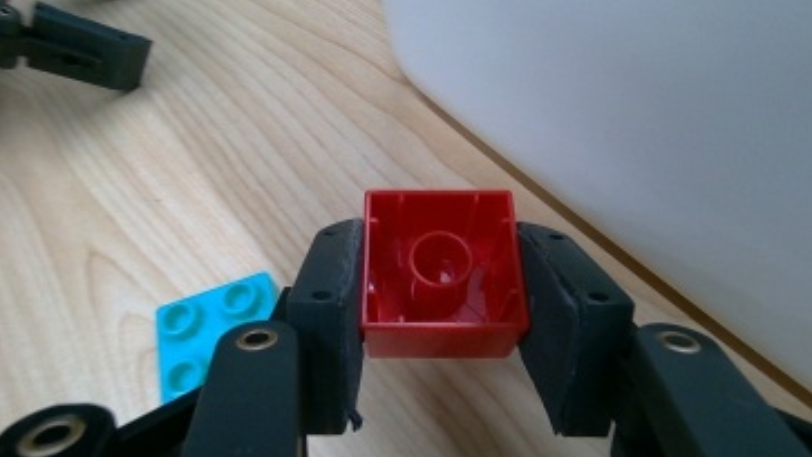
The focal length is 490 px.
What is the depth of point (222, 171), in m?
0.18
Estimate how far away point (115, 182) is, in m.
0.18
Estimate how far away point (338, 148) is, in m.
0.18
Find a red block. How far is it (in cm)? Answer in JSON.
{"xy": [444, 310], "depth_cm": 10.4}
